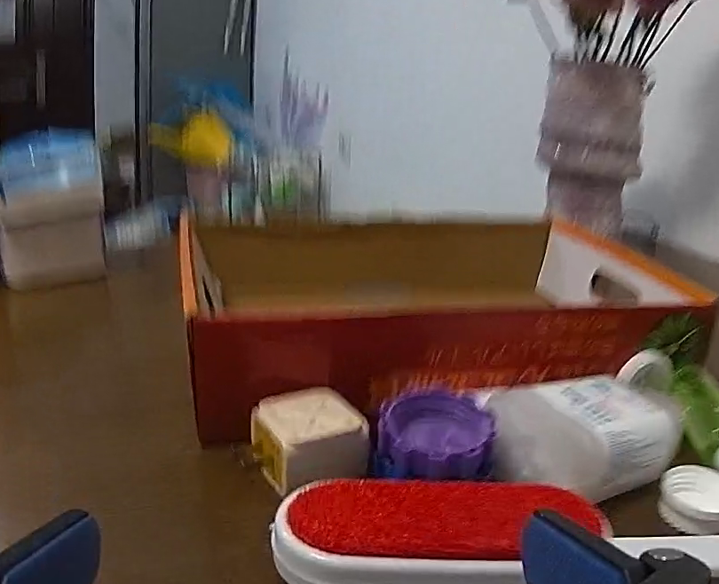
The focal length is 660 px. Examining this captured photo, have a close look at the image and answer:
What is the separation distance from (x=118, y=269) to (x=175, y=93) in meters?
2.548

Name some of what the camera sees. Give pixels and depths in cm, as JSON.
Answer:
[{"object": "beige cube", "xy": [307, 429], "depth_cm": 28.9}, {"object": "purple ridged lid", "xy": [437, 429], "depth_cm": 29.1}, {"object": "green spray bottle", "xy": [715, 421], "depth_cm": 32.9}, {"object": "lint brush", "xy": [432, 545], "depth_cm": 22.0}, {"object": "white bottle", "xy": [582, 433], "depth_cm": 27.7}, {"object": "white cap", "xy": [699, 495], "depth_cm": 27.6}]

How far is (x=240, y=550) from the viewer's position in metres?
0.253

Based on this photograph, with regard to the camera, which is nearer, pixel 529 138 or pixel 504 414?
pixel 504 414

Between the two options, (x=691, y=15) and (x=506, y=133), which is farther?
(x=506, y=133)

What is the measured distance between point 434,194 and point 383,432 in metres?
1.383

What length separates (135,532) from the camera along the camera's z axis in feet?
0.839

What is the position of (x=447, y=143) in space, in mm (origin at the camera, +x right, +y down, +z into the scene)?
(212, -356, 1552)

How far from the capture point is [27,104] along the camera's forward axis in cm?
419.9

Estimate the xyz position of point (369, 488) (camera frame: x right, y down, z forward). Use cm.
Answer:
(0.4, 7.6, 25.1)

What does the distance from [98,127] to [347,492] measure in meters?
4.795

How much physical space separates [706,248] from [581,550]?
0.885m

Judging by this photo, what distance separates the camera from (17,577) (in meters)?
0.094

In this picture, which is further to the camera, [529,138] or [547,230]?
[529,138]

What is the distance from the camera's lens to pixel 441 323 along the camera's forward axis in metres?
0.338

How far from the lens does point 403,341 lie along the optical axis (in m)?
0.336

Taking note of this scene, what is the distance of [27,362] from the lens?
40.8cm

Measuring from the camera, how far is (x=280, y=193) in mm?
2209
